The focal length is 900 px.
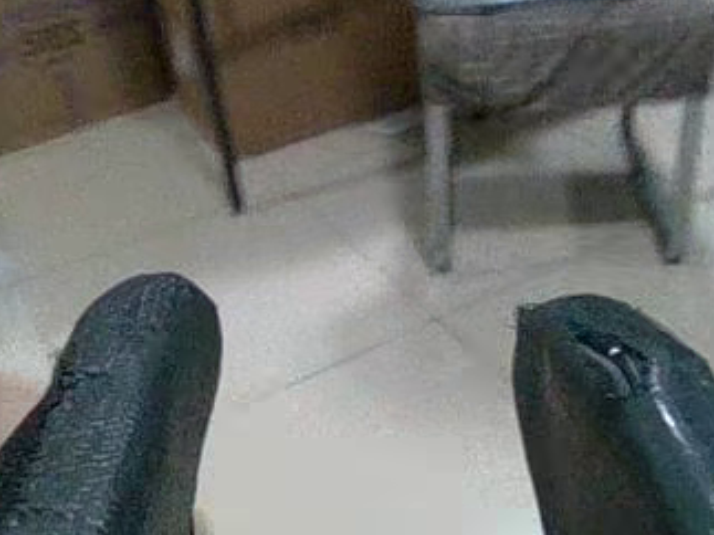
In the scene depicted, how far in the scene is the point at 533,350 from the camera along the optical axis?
0.313ft

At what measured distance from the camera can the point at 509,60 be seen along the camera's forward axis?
1.206 m

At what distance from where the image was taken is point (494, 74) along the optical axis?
1214mm

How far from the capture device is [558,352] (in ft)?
0.286

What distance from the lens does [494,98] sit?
123.6 centimetres
